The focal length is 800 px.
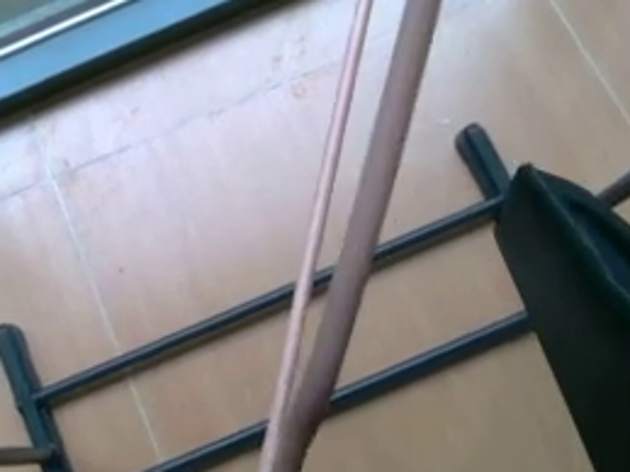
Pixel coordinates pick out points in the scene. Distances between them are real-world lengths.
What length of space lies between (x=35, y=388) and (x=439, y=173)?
0.654 metres

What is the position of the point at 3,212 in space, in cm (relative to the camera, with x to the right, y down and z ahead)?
(-47.1, -3.6, 114.5)

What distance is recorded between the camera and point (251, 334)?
3.700 feet

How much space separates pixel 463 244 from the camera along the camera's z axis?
118.0 cm

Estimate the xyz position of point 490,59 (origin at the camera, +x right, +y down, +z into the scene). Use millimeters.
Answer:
(252, -265, 1255)

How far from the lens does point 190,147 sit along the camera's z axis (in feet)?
3.900

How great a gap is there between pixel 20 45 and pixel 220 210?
40.2cm

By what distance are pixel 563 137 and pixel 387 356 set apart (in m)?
0.410

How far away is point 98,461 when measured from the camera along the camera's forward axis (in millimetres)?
1070

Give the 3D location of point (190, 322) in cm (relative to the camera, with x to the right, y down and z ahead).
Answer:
(-17.8, 12.2, 112.2)

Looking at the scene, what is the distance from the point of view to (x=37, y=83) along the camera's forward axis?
1149 mm

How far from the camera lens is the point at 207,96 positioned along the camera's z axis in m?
1.211

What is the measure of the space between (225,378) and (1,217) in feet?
1.361

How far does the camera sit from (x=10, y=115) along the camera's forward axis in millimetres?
1183

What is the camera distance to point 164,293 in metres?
1.133

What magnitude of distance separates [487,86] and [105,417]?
2.418ft

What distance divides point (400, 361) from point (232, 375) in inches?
9.04

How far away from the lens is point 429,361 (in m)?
1.128
